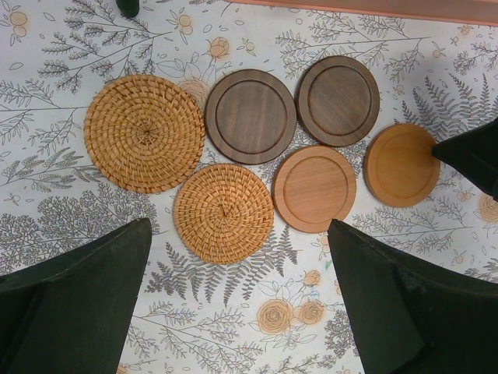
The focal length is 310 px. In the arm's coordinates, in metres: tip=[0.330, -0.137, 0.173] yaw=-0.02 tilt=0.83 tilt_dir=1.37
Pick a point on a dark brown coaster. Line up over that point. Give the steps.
Dark brown coaster: pixel (251, 116)
Spot straight below the gripper: (211, 197)
Error right in the image ≈ 0.038 m
Error up in the image ≈ 0.078 m
Image right, in the arm's axes = (cos(yaw), sin(yaw)) = (cos(-0.02), sin(-0.02)) = (1.000, -0.020)
Image up, in the arm's axes = (-sin(yaw), cos(yaw)) = (0.020, 1.000)
Move = error right × image right + error up × image up = 0.038 × (1.000, -0.020) + 0.078 × (0.020, 1.000) = (0.040, 0.077) m
Target = tip + move = (0.330, -0.137) + (0.040, 0.077) = (0.370, -0.060) m
Length of the move = √(0.040² + 0.077²) = 0.087 m
Lined up already (within 0.02 m)? 0.087 ≥ 0.02, so no
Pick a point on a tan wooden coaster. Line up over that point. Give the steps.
Tan wooden coaster: pixel (313, 191)
Spot straight below the gripper: (211, 197)
Error right in the image ≈ 0.105 m
Error up in the image ≈ 0.006 m
Image right, in the arm's axes = (cos(yaw), sin(yaw)) = (cos(-0.02), sin(-0.02)) = (1.000, -0.020)
Image up, in the arm's axes = (-sin(yaw), cos(yaw)) = (0.020, 1.000)
Move = error right × image right + error up × image up = 0.105 × (1.000, -0.020) + 0.006 × (0.020, 1.000) = (0.105, 0.004) m
Target = tip + move = (0.330, -0.137) + (0.105, 0.004) = (0.435, -0.133) m
Length of the move = √(0.105² + 0.004²) = 0.105 m
Lined up already (within 0.02 m)? 0.105 ≥ 0.02, so no
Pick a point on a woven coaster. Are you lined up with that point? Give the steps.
Woven coaster: pixel (144, 124)
Spot straight below the gripper: (211, 197)
Error right in the image ≈ -0.061 m
Error up in the image ≈ 0.068 m
Image right, in the arm's axes = (cos(yaw), sin(yaw)) = (cos(-0.02), sin(-0.02)) = (1.000, -0.020)
Image up, in the arm's axes = (-sin(yaw), cos(yaw)) = (0.020, 1.000)
Move = error right × image right + error up × image up = -0.061 × (1.000, -0.020) + 0.068 × (0.020, 1.000) = (-0.060, 0.069) m
Target = tip + move = (0.330, -0.137) + (-0.060, 0.069) = (0.270, -0.068) m
Length of the move = √((-0.060)² + 0.069²) = 0.091 m
Lined up (within 0.02 m)? 0.091 ≥ 0.02, so no
